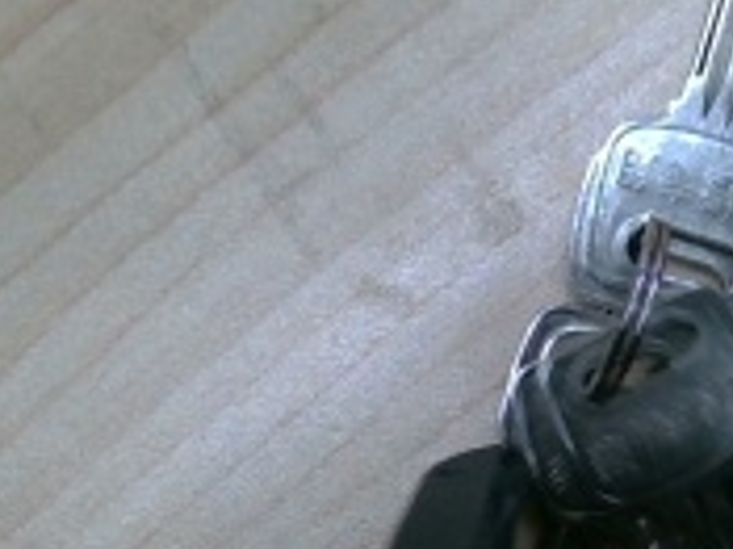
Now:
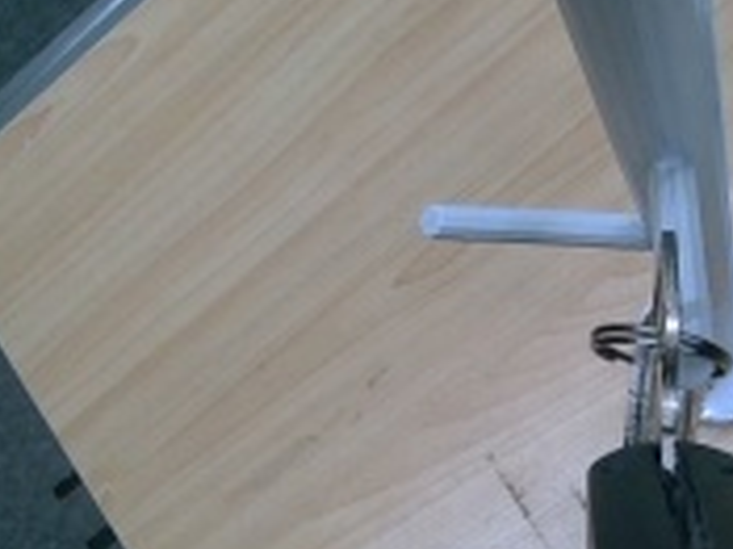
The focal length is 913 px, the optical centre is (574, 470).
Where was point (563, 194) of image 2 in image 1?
out of view
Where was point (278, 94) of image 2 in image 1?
out of view
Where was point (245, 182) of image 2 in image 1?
out of view
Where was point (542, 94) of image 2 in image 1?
out of view
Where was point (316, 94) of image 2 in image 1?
out of view
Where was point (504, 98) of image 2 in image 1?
out of view
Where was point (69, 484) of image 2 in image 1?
out of view
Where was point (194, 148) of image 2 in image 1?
out of view
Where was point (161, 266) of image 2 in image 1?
out of view
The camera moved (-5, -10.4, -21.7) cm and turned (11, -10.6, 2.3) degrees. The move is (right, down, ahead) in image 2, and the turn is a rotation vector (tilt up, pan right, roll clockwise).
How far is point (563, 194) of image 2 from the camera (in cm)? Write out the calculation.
In image 1: out of view, so can't triangulate
Depth: about 35.7 cm
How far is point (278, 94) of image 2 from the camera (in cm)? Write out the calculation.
In image 1: out of view, so can't triangulate
Depth: about 38.4 cm
